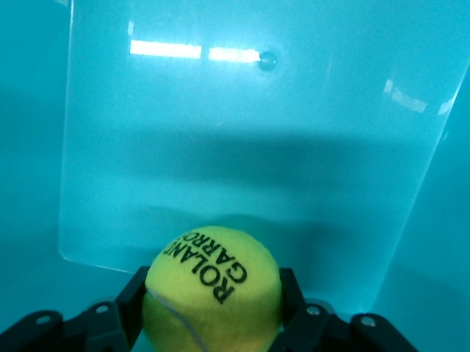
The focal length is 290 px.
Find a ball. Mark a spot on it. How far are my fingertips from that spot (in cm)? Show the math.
Where the fingertips would meet: pixel (218, 280), depth: about 16.4 cm
Ball: pixel (213, 298), depth: about 11.7 cm
Ahead = object depth - fingertip depth = 11.7 - 16.4 = -4.7 cm
Right of the fingertips: about 0.1 cm
Down from the fingertips: about -1.0 cm
Distance = sqrt(ahead^2 + right^2 + down^2) = sqrt((-4.7)^2 + 0.1^2 + (-1.0)^2) = 4.8 cm
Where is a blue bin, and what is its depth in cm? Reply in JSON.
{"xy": [304, 126], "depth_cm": 16.1}
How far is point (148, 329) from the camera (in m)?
0.123
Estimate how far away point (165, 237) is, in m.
0.180
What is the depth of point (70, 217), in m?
0.178
